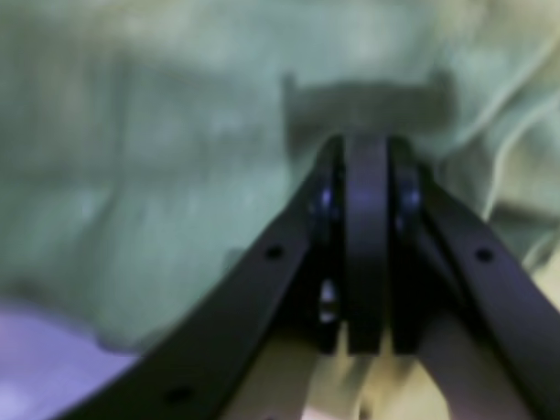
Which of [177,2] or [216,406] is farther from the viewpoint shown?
[177,2]

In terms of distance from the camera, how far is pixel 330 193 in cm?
9.7

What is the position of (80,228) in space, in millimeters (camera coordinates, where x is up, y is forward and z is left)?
(-5, 146, 51)

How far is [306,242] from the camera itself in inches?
3.45

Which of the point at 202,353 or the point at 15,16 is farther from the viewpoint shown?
the point at 15,16

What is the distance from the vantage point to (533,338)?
6.1 centimetres

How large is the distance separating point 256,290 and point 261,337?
10 mm

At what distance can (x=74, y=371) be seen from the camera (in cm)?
17.3

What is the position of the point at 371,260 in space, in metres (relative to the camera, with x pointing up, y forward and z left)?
(-0.009, 0.088, -0.016)

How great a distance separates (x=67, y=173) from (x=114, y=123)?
20 mm

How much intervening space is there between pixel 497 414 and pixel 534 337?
1.2 cm

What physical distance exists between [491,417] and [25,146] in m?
0.127

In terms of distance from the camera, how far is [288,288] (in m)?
0.079

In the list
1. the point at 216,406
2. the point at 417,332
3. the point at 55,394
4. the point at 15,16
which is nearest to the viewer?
the point at 216,406

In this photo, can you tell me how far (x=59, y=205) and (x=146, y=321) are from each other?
0.039 metres

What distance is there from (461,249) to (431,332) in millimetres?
19

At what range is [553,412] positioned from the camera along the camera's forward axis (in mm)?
50

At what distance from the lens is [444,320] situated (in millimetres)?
81

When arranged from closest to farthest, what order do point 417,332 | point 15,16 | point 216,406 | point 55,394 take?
point 216,406 < point 417,332 < point 15,16 < point 55,394

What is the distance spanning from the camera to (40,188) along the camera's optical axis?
0.473 ft

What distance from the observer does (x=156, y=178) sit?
0.136m

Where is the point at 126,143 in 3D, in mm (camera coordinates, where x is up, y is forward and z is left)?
(16, 133, 37)

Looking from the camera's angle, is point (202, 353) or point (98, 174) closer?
point (202, 353)
